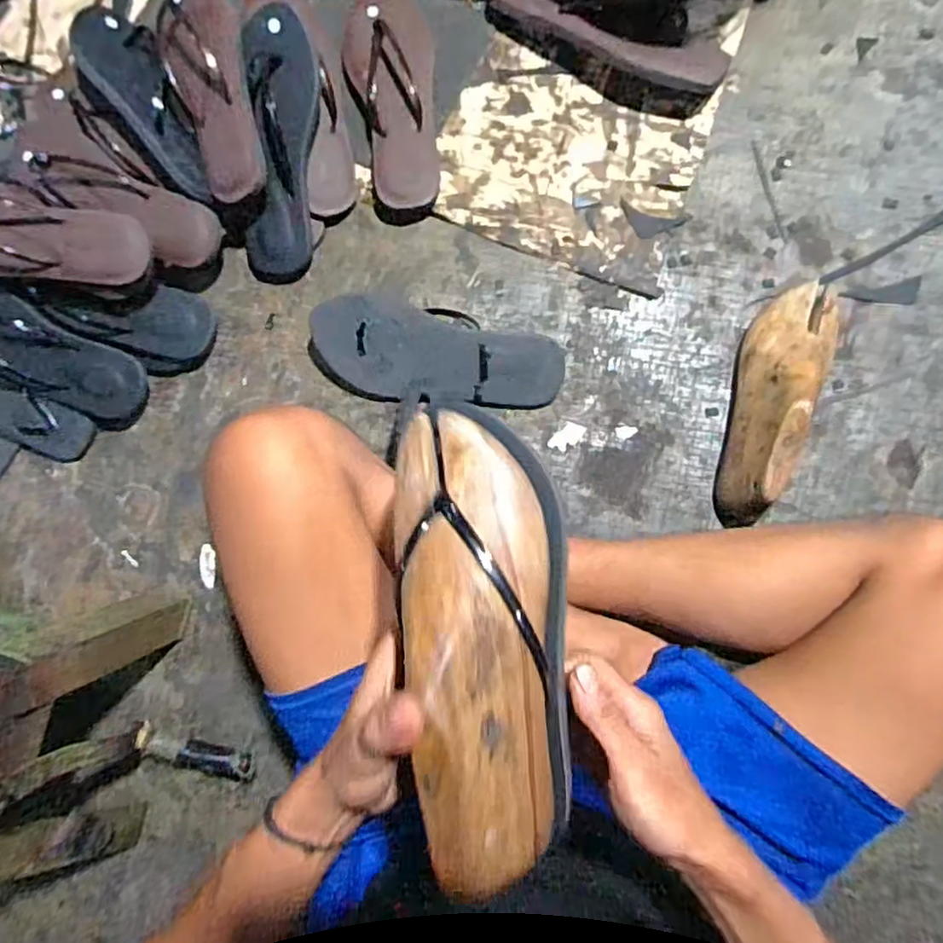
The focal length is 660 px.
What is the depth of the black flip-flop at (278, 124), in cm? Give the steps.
Endpoints: (279, 1), (285, 283)
True size ≈ 29.9 cm
Size in pixels = √((285 − 279)² + (283 − 1)²) = 282 px
Distance from the camera = focal length × true size / size in pixels = 660 × 29.9 / 282 = 70.0 cm
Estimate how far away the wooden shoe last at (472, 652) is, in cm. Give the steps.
Endpoints: (478, 408), (484, 899)
True size ≈ 25.4 cm
Size in pixels = √((484 − 478)² + (899 − 408)²) = 491 px
Distance from the camera = focal length × true size / size in pixels = 660 × 25.4 / 491 = 34.1 cm
